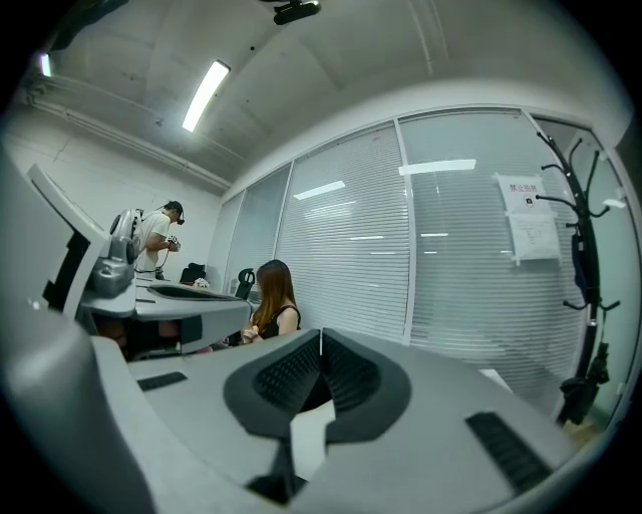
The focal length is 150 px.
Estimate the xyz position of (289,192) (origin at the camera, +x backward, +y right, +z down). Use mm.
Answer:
(-1408, -318, -604)

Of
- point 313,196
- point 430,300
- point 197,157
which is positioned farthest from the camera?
point 197,157

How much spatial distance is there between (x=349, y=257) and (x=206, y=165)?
11.355ft

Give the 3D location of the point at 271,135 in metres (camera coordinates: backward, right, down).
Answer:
(-2.125, -0.859, -2.021)

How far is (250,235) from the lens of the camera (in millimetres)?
1652

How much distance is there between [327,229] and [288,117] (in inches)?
89.95

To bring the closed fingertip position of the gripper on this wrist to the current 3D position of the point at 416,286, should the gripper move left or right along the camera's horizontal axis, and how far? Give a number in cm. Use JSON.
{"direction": "right", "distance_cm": 47.3}

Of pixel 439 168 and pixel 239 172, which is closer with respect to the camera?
pixel 439 168

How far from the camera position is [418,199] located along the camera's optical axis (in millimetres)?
733

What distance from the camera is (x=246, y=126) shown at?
6.788 ft

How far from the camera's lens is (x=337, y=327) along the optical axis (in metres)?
0.857

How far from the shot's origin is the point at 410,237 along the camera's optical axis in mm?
719

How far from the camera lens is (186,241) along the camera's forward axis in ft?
7.592

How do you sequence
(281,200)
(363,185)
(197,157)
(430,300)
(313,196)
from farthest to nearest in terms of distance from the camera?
(197,157)
(281,200)
(313,196)
(363,185)
(430,300)

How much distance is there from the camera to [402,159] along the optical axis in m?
0.812

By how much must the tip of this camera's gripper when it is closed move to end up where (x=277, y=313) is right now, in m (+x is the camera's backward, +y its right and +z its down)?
(-0.730, -0.254, 0.297)

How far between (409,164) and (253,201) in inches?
70.24

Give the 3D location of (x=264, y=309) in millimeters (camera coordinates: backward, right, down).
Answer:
(-865, -352, 340)

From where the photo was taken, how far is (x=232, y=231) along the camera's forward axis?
201.8 cm

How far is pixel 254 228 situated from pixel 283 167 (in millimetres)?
782

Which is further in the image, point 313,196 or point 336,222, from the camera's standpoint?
point 313,196

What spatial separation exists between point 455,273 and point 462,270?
0.121ft

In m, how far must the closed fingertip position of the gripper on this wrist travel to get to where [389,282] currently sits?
0.741

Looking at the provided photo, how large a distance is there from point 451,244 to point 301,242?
970mm

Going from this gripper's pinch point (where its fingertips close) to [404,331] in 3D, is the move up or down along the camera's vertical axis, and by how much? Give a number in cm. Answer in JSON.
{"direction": "down", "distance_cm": 32.7}

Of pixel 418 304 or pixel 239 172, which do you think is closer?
pixel 418 304

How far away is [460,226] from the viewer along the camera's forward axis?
587mm
